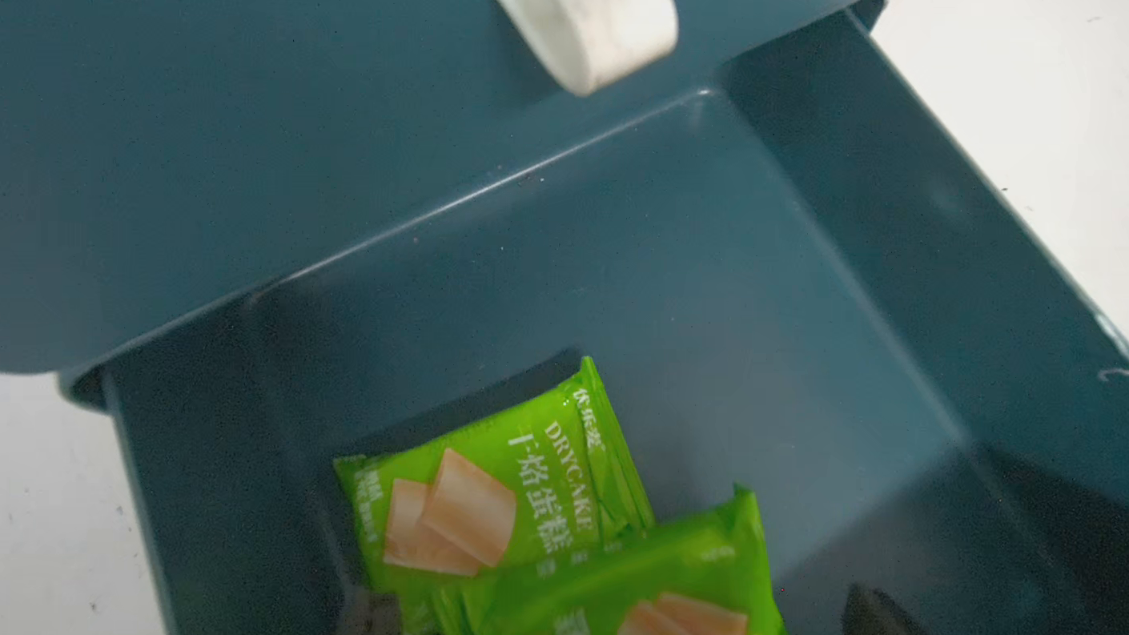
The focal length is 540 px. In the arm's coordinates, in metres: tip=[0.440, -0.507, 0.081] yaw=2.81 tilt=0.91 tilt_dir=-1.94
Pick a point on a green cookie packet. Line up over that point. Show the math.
Green cookie packet: pixel (513, 491)
Spot straight below the gripper: (581, 592)
Offset right in the image ≈ -0.020 m
Offset up in the image ≈ 0.024 m
Image right, in the arm's axes = (cos(yaw), sin(yaw)) = (cos(2.81), sin(2.81)) = (-0.946, 0.326)
Image up, in the arm's axes = (-sin(yaw), cos(yaw)) = (-0.326, -0.946)
Move = offset right × image right + offset up × image up = -0.020 × (-0.946, 0.326) + 0.024 × (-0.326, -0.946) = (0.011, -0.029) m
Target = tip + move = (0.440, -0.507) + (0.011, -0.029) = (0.451, -0.536) m
Distance to move = √(0.011² + (-0.029)²) = 0.031 m
Already lined up (within 0.02 m)? 0.031 ≥ 0.02, so no
